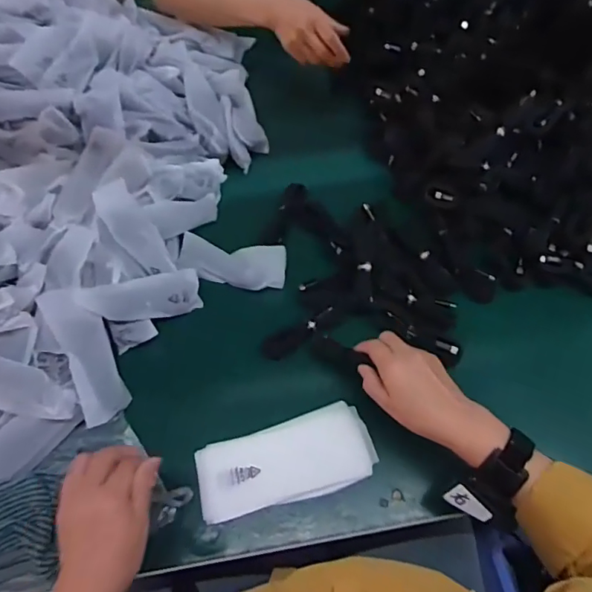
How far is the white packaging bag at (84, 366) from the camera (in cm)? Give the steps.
Endpoints: (56, 289), (110, 419)
Actual size ≈ 15.8 cm
Size in the image = √((110 − 56)² + (419 − 289)²) = 141 px
Focal length ≈ 490 px
Distance = focal length × actual size / size in the image = 490 × 15.8 / 141 = 54.9 cm
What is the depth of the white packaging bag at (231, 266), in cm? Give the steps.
Endpoints: (179, 255), (285, 270)
Actual size ≈ 14.0 cm
Size in the image = √((285 − 179)² + (270 − 255)²) = 107 px
Distance = focal length × actual size / size in the image = 490 × 14.0 / 107 = 64.1 cm
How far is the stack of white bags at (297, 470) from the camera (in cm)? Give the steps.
Endpoints: (199, 492), (369, 435)
Actual size ≈ 19.1 cm
Size in the image = √((369 − 199)² + (492 − 435)²) = 179 px
Distance = focal length × actual size / size in the image = 490 × 19.1 / 179 = 52.3 cm
